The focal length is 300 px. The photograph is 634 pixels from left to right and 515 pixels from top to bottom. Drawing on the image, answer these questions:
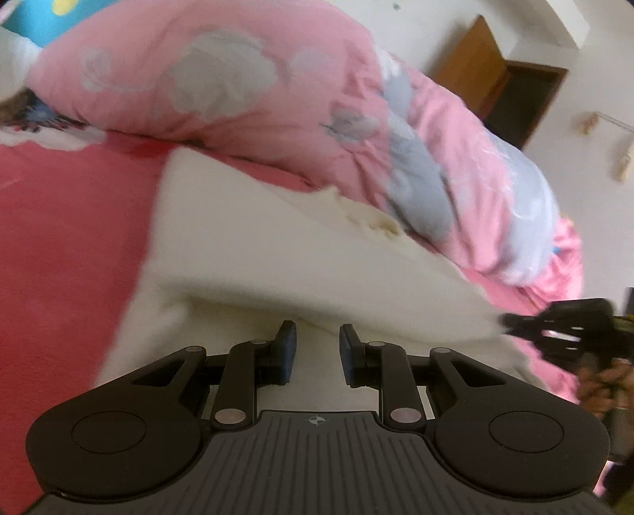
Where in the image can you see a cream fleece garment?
[277, 246]

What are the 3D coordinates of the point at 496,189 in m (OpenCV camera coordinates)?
(0.299, -0.121, 0.426)

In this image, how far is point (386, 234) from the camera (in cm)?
37.8

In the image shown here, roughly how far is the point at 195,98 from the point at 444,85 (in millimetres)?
2143

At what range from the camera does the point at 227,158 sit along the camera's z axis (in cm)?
32.5

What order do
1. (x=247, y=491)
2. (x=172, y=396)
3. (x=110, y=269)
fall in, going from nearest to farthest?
(x=247, y=491) < (x=172, y=396) < (x=110, y=269)

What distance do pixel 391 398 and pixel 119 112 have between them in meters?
0.31

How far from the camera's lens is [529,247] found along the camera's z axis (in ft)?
1.65

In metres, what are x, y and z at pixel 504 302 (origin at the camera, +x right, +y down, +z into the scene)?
(0.400, 0.087, 0.549)

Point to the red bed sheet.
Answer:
[60,238]

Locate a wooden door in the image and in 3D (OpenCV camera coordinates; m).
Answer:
(476,63), at (1.200, -1.507, 1.663)

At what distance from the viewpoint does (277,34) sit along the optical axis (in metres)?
0.23

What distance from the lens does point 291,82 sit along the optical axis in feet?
0.86

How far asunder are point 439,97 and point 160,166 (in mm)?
436

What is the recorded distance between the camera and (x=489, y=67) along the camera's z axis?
174.1 centimetres

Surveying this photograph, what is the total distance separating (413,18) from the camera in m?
1.65

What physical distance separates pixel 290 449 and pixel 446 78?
2.35 metres

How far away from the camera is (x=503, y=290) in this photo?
1.983 feet

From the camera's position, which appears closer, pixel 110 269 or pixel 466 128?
pixel 110 269

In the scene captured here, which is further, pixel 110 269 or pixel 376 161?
pixel 376 161
